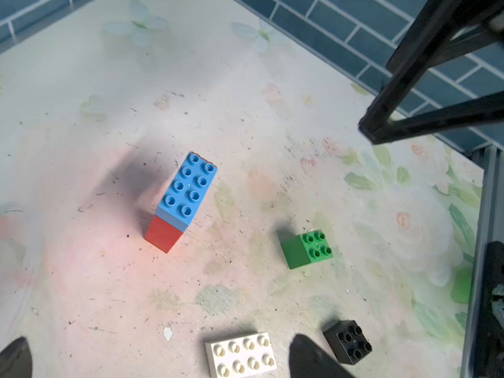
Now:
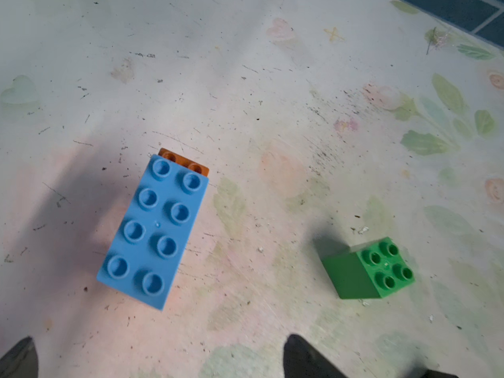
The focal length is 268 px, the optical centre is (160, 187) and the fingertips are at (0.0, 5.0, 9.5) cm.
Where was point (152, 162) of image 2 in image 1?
[188, 155]
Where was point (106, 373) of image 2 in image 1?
[137, 287]
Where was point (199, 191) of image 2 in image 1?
[212, 173]
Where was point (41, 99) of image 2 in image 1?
[106, 113]
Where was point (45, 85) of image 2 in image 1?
[110, 104]
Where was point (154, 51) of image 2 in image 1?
[183, 93]
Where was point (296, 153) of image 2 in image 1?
[272, 174]
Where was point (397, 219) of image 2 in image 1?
[334, 227]
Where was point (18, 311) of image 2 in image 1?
[84, 242]
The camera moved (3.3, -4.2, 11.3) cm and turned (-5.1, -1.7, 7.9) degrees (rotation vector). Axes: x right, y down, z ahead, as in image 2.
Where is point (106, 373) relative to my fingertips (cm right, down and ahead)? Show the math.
In image 1: (137, 287)
Lens distortion: small
Corrected for the turn = (137, 287) rotated by (5.1, 1.7, -7.9) degrees = (157, 262)
Shift in y = 262 - 373 = -111 px
Pixels from centre = 262 - 187 = 75 px
Depth = (focal length · move down - pixels from centre · move ahead) / shift = (268 · (-4.2) - 75 · 11.3) / (-111) = (-1125.6 - 847.5) / (-111) = -1973.1 / (-111) = 17.8 cm
Right of the camera ≈ -3.6 cm
Down from the camera ≈ 11.5 cm
Offset = (right, down, depth) - fingertips = (-3.6, 11.5, 17.8) - (0.0, 5.0, 9.5) = (-3.6, 6.5, 8.3) cm
Between the fingers? no
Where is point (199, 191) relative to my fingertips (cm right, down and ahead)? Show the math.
In image 1: (212, 173)
Lens distortion: small
Corrected for the turn = (212, 173) rotated by (5.1, 1.7, -7.9) degrees = (217, 141)
Shift in y = 141 - 191 = -50 px
Pixels from centre = 141 - 187 = -46 px
Depth = (focal length · move down - pixels from centre · move ahead) / shift = (268 · (-4.2) - (-46) · 11.3) / (-50) = (-1125.6 - (-519.8)) / (-50) = -605.8 / (-50) = 12.1 cm
Right of the camera = (x - centre x) · depth / focal length = (199 - 160) · 12.1 / 268 = 1.8 cm
Down from the camera = (y - centre y) · depth / focal length = (191 - 187) · 12.1 / 268 = 0.2 cm
Offset = (right, down, depth) - fingertips = (1.8, 0.2, 12.1) - (0.0, 5.0, 9.5) = (1.8, -4.8, 2.6) cm
Between the fingers? no
